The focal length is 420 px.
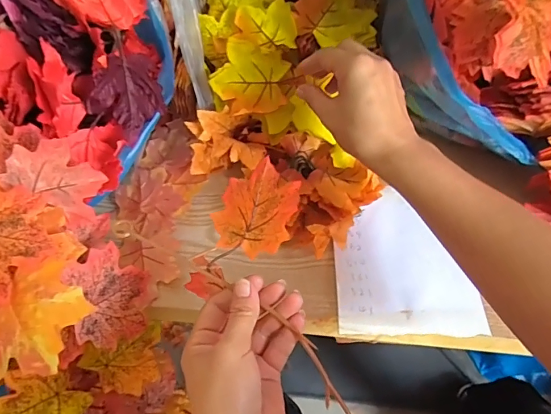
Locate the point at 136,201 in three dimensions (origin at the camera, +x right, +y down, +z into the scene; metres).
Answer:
(-0.161, -0.007, 0.488)

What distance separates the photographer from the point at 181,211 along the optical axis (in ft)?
1.57

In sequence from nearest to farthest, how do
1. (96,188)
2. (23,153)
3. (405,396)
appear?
(23,153) → (96,188) → (405,396)

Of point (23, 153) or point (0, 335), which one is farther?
point (23, 153)

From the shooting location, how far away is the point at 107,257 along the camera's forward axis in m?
0.39

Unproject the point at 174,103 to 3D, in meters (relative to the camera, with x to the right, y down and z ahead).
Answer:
(-0.134, -0.137, 0.555)

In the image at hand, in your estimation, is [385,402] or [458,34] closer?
[458,34]

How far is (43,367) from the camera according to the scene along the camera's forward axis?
0.998ft

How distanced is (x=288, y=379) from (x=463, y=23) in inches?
35.77

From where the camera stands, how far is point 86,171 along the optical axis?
0.39 meters

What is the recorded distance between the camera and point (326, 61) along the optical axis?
36.9 centimetres

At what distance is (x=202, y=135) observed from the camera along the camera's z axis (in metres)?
0.48

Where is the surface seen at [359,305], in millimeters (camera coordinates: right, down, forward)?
(82, 96, 410)

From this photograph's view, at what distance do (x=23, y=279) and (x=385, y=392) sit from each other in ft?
2.96

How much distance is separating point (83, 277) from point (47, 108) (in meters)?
0.17

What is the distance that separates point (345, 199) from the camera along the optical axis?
1.503 feet

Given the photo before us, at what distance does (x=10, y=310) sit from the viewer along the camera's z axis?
1.036ft

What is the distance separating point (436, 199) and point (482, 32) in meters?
0.17

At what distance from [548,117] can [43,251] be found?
0.46 metres

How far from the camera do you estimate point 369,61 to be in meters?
0.34

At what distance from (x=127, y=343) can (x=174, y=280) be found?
0.09 meters

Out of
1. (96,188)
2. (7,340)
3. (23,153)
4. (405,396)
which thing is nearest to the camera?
(7,340)
